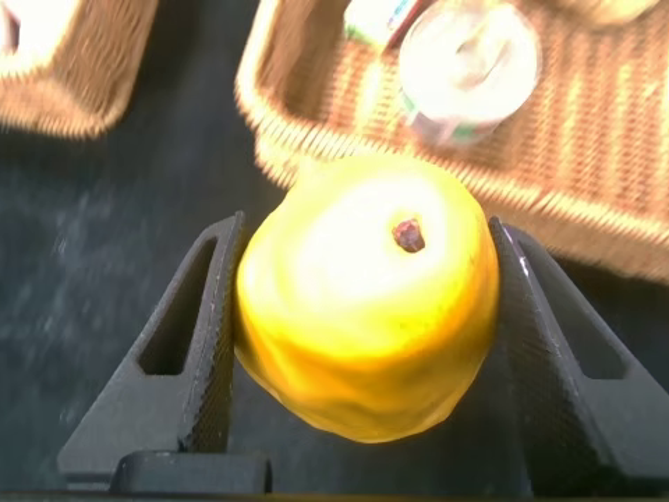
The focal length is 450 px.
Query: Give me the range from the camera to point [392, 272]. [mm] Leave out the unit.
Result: 95
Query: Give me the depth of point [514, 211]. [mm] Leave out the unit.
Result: 196
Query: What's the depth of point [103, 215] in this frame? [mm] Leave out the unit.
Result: 245
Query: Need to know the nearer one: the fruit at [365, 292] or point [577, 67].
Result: fruit at [365, 292]
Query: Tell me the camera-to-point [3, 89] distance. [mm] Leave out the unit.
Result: 212
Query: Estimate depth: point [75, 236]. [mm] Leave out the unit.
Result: 242
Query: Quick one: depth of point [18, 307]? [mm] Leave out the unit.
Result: 235
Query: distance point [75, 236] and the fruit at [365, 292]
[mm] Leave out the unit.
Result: 209
